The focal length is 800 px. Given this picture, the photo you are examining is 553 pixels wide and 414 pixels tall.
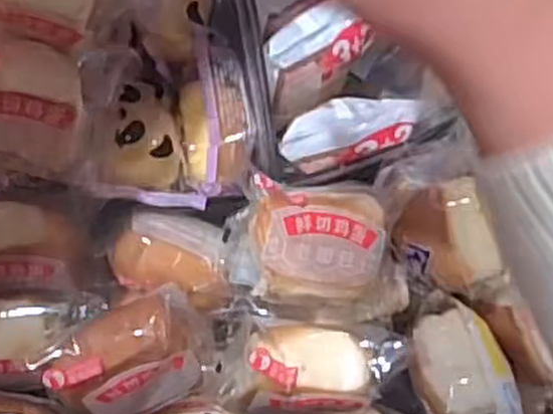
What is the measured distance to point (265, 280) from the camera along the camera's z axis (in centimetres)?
51.5

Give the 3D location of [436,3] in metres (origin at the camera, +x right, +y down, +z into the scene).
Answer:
(0.054, -0.068, 0.273)

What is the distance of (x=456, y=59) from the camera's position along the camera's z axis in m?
0.28

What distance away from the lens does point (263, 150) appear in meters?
0.57

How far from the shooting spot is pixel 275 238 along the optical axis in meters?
0.50

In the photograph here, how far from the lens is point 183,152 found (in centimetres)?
56.6

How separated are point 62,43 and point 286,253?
186 mm

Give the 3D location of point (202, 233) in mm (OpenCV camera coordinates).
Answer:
(-51, 19, 548)

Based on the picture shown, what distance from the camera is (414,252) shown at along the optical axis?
556 millimetres

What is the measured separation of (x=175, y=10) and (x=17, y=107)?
0.464 ft

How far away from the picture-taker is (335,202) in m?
0.52

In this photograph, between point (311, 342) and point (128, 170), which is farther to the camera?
point (128, 170)

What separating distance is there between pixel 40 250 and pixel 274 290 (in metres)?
0.16

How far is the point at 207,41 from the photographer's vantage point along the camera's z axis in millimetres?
553

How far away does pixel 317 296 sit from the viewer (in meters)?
0.52

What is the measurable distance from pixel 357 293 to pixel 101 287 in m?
0.19

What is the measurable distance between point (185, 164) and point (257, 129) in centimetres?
5.8

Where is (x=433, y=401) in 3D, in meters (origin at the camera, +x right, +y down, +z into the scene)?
(0.109, 0.136, 0.552)

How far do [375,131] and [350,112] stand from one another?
27mm
